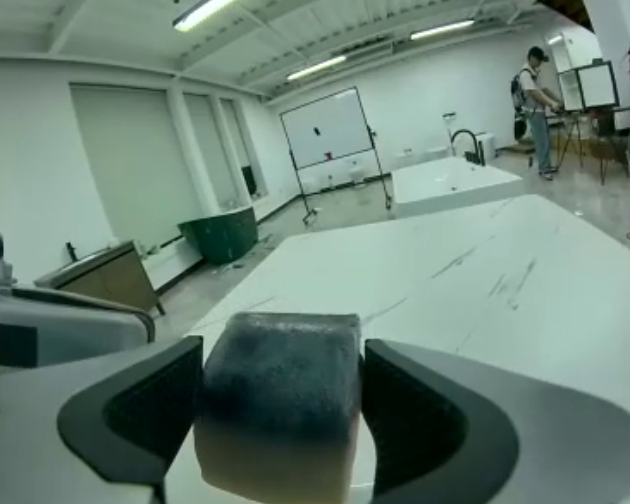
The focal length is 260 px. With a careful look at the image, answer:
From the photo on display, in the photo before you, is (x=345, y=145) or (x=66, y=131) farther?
(x=345, y=145)

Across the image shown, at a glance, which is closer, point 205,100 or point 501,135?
point 205,100

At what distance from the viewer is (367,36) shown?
351.7 centimetres

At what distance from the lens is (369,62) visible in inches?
169.74

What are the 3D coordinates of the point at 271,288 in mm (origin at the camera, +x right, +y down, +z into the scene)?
(-87, 74, 519)

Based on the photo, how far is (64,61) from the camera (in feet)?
4.902

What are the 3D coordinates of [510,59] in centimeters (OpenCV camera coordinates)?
(411.3, -370.4, 379.1)

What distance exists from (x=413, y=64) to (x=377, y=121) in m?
1.402

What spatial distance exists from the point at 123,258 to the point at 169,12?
2.566 metres

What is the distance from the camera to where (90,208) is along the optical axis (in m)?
1.949

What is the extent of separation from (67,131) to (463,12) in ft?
19.712

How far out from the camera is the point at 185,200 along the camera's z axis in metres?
3.415

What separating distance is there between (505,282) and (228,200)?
14.565 feet

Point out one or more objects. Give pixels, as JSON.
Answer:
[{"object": "small block", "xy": [277, 394]}]

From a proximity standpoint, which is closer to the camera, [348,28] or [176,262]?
[176,262]

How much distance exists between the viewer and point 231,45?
2919 mm

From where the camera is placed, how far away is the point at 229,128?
435.0 cm

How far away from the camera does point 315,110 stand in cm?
335.7
